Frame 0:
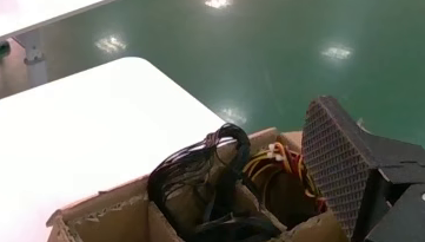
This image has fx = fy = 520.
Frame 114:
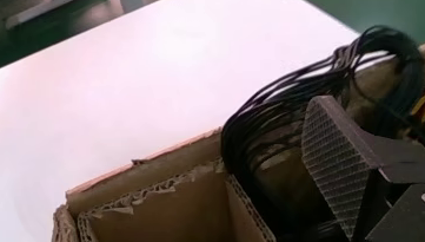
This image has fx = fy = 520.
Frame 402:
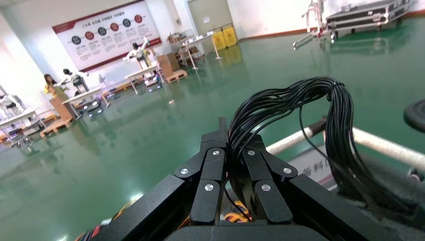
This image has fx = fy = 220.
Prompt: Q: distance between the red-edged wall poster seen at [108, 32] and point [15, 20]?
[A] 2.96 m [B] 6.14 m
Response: A

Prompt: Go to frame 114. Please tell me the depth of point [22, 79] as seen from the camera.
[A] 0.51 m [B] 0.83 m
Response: B

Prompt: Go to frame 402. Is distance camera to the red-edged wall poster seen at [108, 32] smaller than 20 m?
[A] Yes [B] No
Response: A

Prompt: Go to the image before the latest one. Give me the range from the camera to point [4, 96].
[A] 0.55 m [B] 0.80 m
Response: B

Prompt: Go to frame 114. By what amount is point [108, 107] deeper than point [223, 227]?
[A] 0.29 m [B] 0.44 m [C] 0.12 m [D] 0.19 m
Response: B

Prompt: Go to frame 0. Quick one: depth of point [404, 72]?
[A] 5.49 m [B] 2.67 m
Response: B

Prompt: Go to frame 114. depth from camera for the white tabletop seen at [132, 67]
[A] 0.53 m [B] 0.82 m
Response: B

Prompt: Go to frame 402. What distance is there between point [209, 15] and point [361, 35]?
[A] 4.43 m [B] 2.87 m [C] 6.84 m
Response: C

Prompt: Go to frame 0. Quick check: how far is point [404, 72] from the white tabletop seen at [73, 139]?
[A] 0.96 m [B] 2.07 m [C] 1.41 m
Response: B

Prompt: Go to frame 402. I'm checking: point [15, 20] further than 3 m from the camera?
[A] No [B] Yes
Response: B

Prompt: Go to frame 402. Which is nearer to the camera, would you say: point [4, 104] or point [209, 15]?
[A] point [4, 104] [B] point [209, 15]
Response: A

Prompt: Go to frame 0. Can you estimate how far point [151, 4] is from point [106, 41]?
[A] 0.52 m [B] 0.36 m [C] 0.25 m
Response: A

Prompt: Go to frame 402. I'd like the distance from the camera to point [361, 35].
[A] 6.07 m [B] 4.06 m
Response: A

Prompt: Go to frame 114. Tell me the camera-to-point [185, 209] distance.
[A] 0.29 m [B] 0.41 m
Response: A

